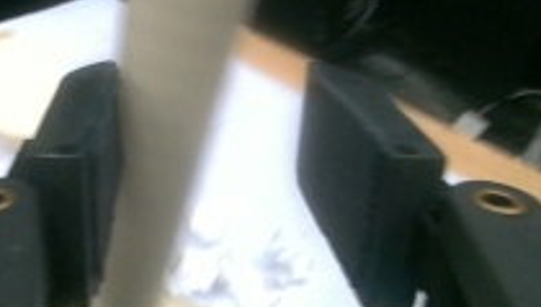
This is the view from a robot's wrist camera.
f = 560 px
Query: How far off is pixel column 189, row 86 from whoever took this picture? Use cm. No need to be exact.
Result: 8cm from the camera.
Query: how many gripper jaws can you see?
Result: there are two gripper jaws.
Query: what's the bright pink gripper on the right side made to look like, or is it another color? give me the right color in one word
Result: black
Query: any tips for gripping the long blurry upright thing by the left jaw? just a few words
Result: close the jaws gently around it
Query: I'd like the distance from the camera to the spot at column 194, row 16. Use cm. No need to be exact.
Result: 8cm or so.
Query: Which of pixel column 431, row 3 or pixel column 294, row 259 is the shorter distance from the camera?
Result: That's pixel column 294, row 259.
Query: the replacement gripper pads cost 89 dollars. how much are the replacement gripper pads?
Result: 89 dollars
Query: Please identify which of pixel column 346, row 42 and pixel column 202, row 9 is nearest the camera.
Result: Should be pixel column 202, row 9.
